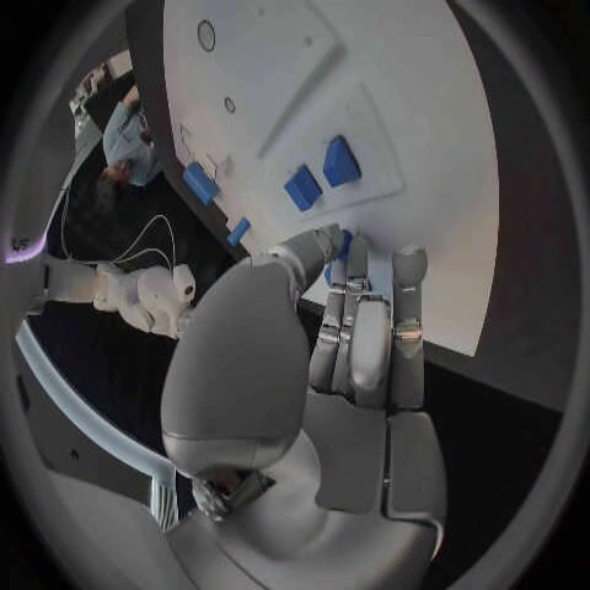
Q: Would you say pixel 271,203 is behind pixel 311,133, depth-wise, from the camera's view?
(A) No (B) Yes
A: (B) Yes
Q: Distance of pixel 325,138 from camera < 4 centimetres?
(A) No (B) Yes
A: (A) No
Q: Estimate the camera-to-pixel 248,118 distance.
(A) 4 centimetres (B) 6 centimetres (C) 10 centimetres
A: (C) 10 centimetres
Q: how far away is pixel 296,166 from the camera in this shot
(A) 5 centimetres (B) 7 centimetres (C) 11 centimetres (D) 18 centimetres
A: (C) 11 centimetres
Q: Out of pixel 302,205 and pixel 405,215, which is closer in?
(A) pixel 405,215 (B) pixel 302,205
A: (A) pixel 405,215
